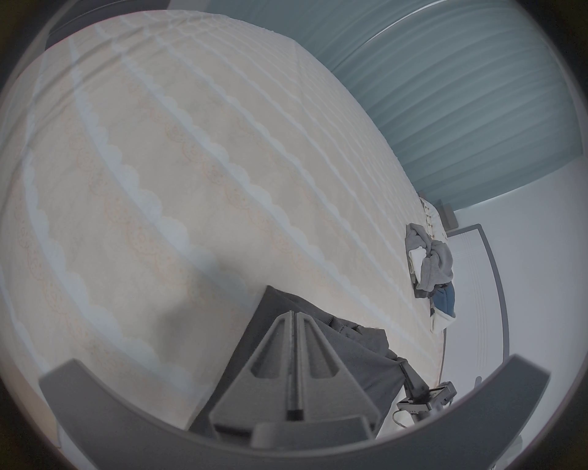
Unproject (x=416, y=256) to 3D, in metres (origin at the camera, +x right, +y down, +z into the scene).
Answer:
(0.341, 0.059, 0.366)

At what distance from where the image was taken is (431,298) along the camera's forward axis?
50.9 cm

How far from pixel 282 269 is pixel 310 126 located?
0.251m

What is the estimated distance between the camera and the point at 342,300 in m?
0.179

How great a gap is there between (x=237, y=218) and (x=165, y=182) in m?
0.064

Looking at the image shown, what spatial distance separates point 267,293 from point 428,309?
2.367 feet

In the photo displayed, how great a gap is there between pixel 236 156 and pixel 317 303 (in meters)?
0.169

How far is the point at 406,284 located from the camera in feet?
1.106

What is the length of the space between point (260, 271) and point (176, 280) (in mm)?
64

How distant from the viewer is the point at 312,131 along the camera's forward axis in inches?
9.76

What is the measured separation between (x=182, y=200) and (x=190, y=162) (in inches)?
1.45

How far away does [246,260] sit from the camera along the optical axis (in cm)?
12.4

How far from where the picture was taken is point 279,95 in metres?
0.225

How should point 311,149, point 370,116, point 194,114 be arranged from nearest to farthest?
1. point 194,114
2. point 311,149
3. point 370,116

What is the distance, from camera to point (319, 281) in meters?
0.164

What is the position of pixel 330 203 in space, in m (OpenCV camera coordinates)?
(0.052, -0.044, 0.215)

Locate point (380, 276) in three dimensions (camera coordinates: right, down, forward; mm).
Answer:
(156, 73, 255)

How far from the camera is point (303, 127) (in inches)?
9.21

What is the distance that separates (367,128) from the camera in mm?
597

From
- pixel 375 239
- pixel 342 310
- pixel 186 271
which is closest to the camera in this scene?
pixel 186 271

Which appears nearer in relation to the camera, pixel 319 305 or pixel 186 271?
pixel 186 271

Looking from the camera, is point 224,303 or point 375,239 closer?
point 224,303
